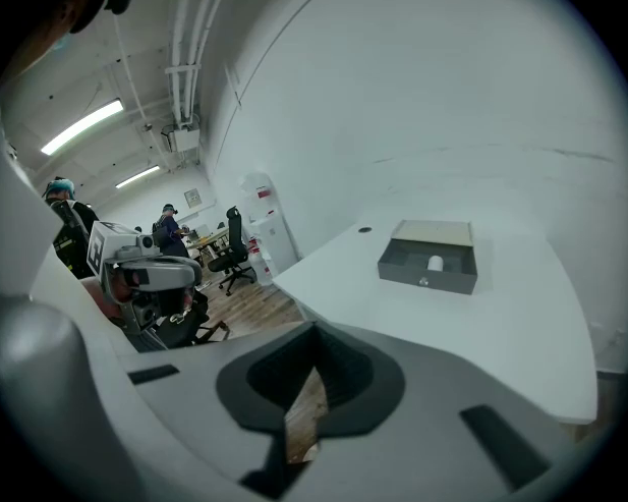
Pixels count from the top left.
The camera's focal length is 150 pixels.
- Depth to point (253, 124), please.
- 112.1 cm
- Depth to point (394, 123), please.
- 46.9 cm
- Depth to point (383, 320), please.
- 29.8 cm
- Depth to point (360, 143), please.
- 62.1 cm
